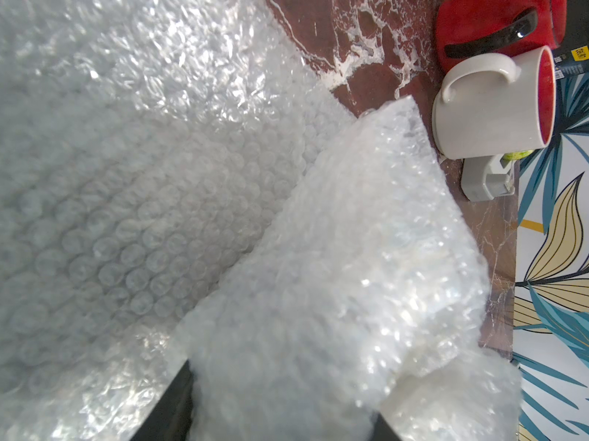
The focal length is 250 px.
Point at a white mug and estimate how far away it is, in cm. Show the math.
Location: (494, 101)
Edges: (487, 53), (500, 153)
Apparent span = sqrt((500 - 487)^2 + (153 - 53)^2) = 101 px
Real span: about 9.3 cm
Depth = focal length * real span / apparent span = 250 * 9.3 / 101 = 23.0 cm
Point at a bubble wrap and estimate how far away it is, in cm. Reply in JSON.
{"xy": [121, 131], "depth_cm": 10.7}
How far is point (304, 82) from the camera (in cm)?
16.9
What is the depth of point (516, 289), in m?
0.550
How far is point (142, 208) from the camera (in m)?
0.114
